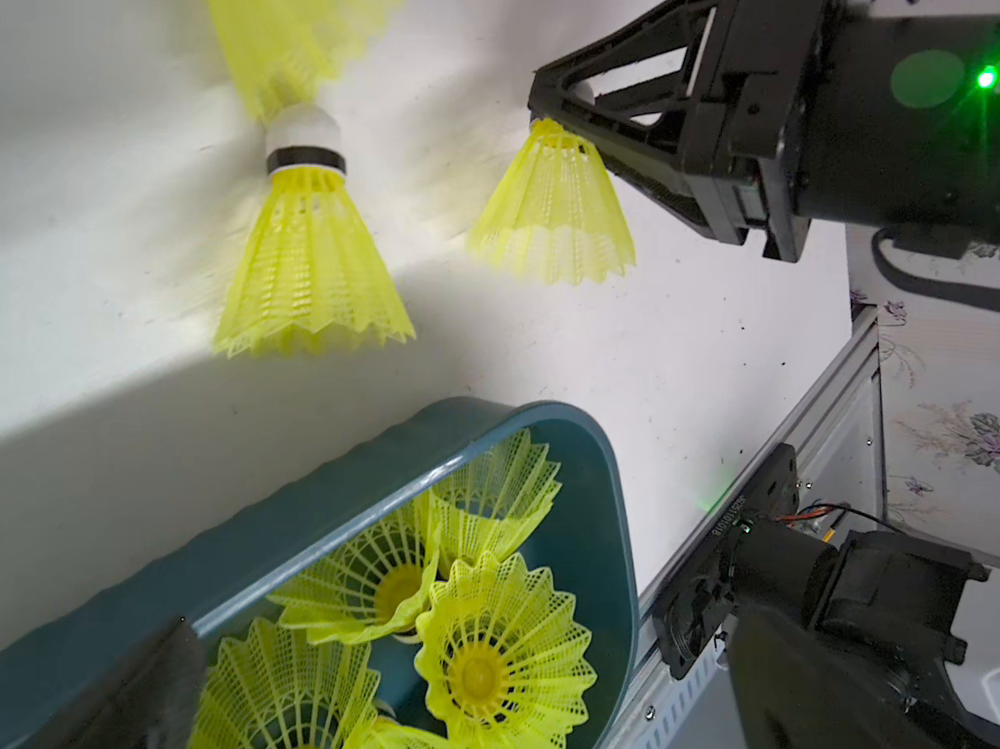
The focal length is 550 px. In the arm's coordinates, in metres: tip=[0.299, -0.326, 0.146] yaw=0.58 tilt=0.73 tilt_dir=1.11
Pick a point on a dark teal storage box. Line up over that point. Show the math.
Dark teal storage box: at (212, 583)
Where the gripper would land: (249, 435)
Error right in the image ≈ -0.025 m
Error up in the image ≈ -0.021 m
Image right, in the arm's axes = (cos(yaw), sin(yaw)) = (cos(0.58), sin(0.58)) = (0.836, 0.548)
Image up, in the arm's axes = (-sin(yaw), cos(yaw)) = (-0.548, 0.836)
Move = error right · image right + error up · image up = -0.025 · (0.836, 0.548) + (-0.021) · (-0.548, 0.836) = (-0.009, -0.031) m
Goal = tip + move = (0.299, -0.326) + (-0.009, -0.031) = (0.290, -0.357) m
Length of the move = √((-0.009)² + (-0.031)²) = 0.032 m
Lined up already (within 0.02 m)? 0.032 ≥ 0.02, so no
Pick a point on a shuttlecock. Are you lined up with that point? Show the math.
Shuttlecock: at (310, 295)
Where the gripper would land: (249, 435)
Error right in the image ≈ 0.006 m
Error up in the image ≈ 0.050 m
Image right, in the arm's axes = (cos(yaw), sin(yaw)) = (cos(0.58), sin(0.58)) = (0.836, 0.548)
Image up, in the arm's axes = (-sin(yaw), cos(yaw)) = (-0.548, 0.836)
Move = error right · image right + error up · image up = 0.006 · (0.836, 0.548) + 0.050 · (-0.548, 0.836) = (-0.022, 0.045) m
Goal = tip + move = (0.299, -0.326) + (-0.022, 0.045) = (0.277, -0.281) m
Length of the move = √((-0.022)² + 0.045²) = 0.050 m
Lined up (within 0.02 m)? 0.050 ≥ 0.02, so no
